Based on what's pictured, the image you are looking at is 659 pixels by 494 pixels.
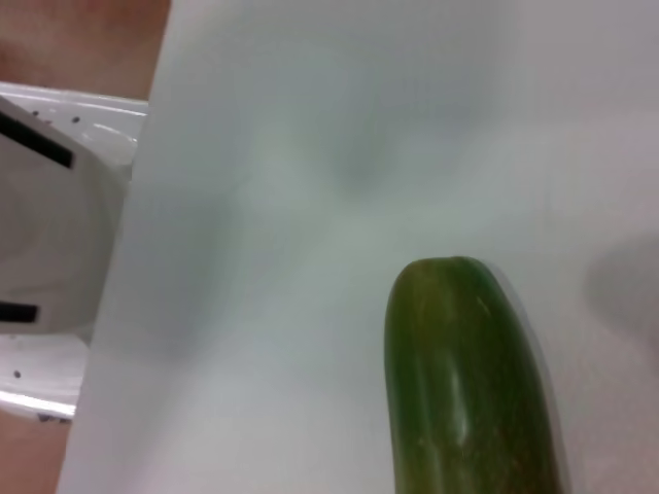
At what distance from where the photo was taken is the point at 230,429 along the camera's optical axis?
8.29 inches

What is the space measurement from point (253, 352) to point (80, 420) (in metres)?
0.064

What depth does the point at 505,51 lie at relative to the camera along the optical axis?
21.2 centimetres

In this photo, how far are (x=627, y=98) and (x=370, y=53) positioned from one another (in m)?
0.087

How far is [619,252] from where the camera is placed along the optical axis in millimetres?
202

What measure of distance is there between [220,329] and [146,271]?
0.034 metres

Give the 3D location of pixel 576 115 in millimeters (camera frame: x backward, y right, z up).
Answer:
(-208, 79, 44)

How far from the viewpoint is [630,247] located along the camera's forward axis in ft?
0.663

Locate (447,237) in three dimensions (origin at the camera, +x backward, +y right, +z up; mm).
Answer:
(-208, 37, 4)

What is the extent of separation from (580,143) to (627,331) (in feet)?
0.206

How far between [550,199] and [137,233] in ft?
0.467

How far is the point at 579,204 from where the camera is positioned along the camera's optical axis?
8.08 inches

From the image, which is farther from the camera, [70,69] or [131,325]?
[70,69]

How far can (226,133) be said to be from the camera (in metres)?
0.222

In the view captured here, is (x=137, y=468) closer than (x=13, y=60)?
Yes

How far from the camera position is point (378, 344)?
207 millimetres

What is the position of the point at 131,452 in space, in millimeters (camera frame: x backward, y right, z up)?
(-212, -69, -69)

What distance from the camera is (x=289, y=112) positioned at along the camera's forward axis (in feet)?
0.719

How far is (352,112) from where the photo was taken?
216 mm

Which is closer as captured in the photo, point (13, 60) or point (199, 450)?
point (199, 450)

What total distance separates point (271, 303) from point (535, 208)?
0.094 metres
